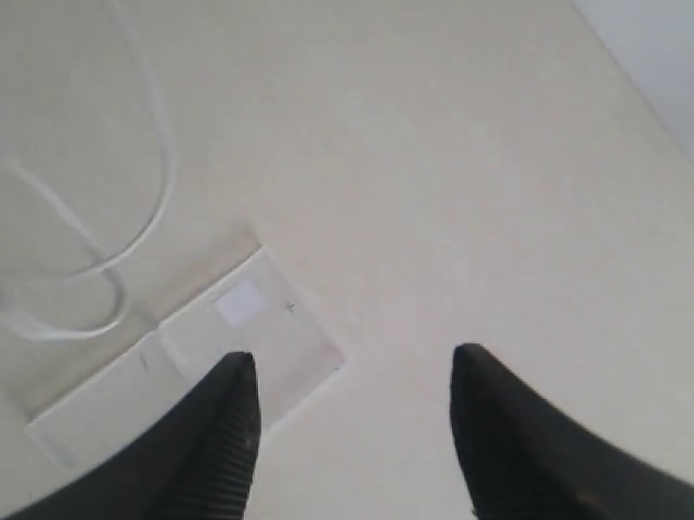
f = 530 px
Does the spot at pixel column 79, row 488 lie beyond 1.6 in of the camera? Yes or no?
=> yes
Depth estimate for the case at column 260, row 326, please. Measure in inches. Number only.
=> 15.7
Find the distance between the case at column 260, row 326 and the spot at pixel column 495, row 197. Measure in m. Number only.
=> 0.227
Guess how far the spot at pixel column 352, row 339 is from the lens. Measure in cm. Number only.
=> 41.4
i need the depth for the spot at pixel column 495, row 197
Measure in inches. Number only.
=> 18.2
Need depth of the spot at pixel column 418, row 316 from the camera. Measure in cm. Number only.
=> 42.9
